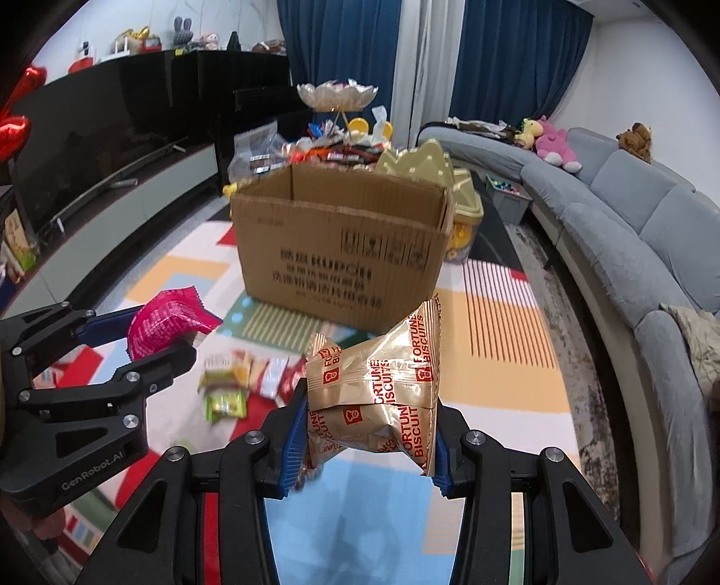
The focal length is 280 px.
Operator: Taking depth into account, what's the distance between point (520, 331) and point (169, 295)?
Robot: 41.2 cm
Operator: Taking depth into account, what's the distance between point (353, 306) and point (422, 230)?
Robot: 12.3 cm
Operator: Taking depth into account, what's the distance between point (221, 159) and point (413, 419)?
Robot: 197.9 cm
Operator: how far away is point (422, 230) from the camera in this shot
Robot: 22.3 cm
